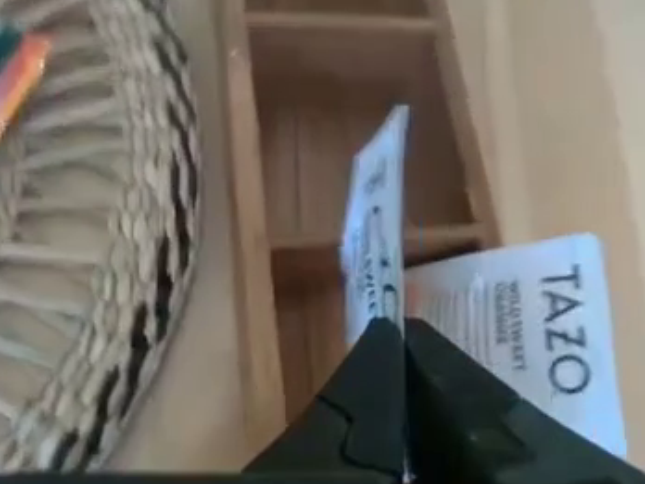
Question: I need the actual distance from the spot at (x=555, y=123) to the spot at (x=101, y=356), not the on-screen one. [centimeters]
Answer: 21

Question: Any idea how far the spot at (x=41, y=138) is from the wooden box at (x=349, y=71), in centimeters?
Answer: 11

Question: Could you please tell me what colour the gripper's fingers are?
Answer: The gripper's fingers are black.

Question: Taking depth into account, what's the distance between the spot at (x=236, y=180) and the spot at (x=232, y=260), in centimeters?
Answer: 4

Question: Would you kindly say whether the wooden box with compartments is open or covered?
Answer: The wooden box is open at the top, with its compartments exposed.

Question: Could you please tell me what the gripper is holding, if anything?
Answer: The gripper is holding a thin white packet with dark printing on it.

